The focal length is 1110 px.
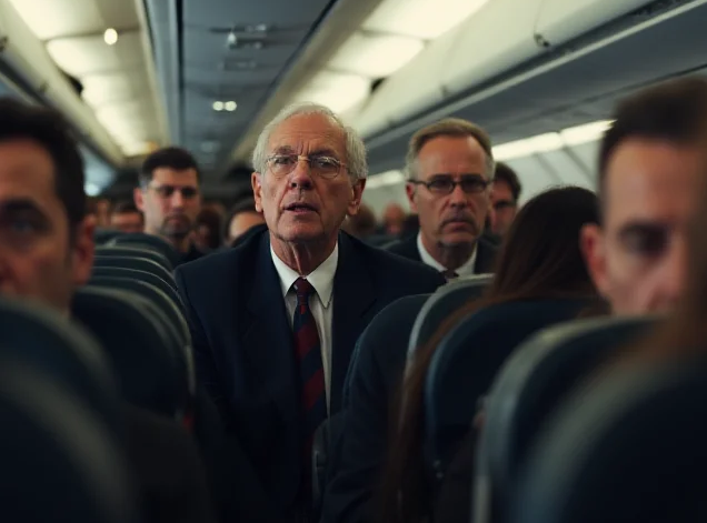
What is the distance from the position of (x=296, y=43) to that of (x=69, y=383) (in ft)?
30.3

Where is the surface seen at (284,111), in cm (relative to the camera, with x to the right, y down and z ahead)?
(-27, -59, 433)

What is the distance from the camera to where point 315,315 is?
3996 mm

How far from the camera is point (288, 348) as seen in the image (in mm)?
3774

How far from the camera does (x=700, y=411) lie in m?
1.12

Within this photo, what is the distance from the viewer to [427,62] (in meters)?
11.8

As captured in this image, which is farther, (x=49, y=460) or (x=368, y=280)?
(x=368, y=280)

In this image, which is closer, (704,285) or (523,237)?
(704,285)

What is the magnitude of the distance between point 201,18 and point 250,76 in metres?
3.51

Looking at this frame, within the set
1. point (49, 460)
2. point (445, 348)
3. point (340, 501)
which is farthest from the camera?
point (340, 501)

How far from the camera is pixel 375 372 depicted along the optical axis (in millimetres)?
2970

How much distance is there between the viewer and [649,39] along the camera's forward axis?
22.6 ft

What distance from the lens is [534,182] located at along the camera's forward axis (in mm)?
16164

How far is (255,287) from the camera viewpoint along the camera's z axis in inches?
156

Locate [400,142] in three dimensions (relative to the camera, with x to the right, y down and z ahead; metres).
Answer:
(0.66, -1.67, 15.61)

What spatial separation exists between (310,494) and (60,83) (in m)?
10.1

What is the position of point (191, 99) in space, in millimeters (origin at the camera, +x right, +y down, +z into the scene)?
(-2210, -2218, 15088)

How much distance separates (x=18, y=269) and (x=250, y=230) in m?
2.66

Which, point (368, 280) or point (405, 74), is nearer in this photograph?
point (368, 280)

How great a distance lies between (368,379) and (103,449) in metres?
1.81

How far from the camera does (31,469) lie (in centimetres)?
113

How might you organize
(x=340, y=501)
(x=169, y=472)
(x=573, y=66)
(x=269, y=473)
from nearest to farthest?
(x=169, y=472)
(x=340, y=501)
(x=269, y=473)
(x=573, y=66)

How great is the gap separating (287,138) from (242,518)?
5.54 feet
